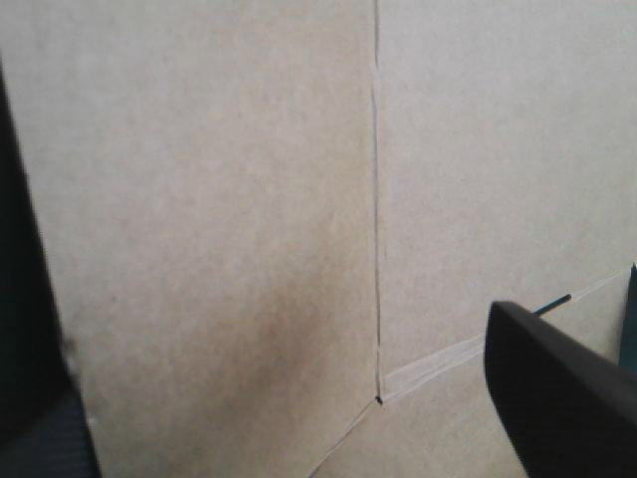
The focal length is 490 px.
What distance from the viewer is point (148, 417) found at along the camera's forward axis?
0.385 feet

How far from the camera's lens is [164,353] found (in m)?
0.116

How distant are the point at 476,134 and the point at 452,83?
0.024 metres

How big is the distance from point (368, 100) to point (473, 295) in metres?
0.101

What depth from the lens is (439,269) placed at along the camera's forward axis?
190 mm

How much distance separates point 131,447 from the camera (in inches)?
4.12

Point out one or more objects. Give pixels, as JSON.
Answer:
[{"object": "box", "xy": [200, 199]}]

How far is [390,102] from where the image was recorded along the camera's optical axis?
16.0 centimetres

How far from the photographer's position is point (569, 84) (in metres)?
0.212

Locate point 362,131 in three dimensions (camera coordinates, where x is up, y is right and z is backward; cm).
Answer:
(2.5, 1.5, -14.8)

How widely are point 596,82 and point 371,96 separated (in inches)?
5.29

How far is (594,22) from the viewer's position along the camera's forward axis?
0.696 feet

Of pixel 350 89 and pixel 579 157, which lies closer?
pixel 350 89

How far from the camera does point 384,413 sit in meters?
0.185

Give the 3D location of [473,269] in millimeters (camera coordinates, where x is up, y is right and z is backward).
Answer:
(-22, 65, -201)

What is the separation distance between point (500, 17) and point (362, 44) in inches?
2.76

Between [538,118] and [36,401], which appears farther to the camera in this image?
[538,118]

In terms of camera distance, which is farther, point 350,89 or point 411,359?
point 411,359
